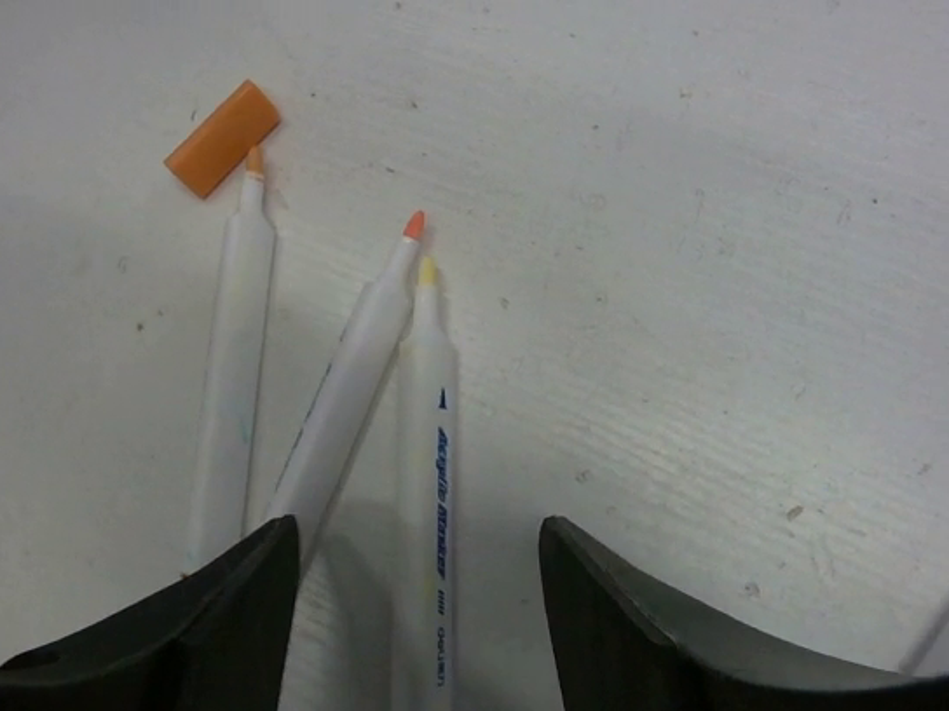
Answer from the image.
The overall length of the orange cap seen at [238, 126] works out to 30 mm.
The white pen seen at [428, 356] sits 161 mm from the camera.
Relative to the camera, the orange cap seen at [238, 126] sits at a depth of 171 mm.
